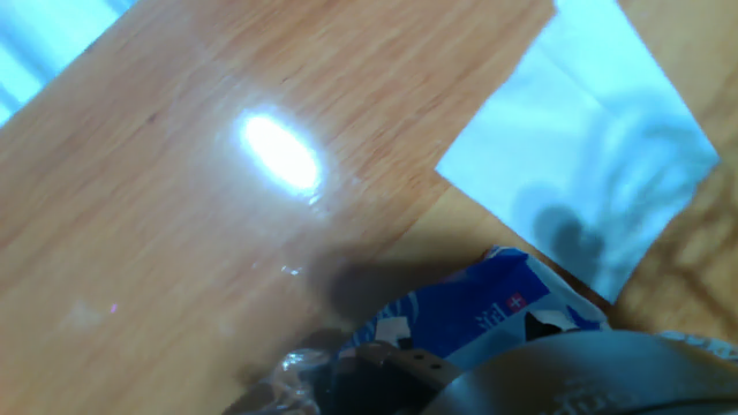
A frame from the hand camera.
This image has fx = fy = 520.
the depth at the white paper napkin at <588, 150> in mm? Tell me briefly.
The white paper napkin at <588, 150> has a depth from the camera of 269 millimetres.

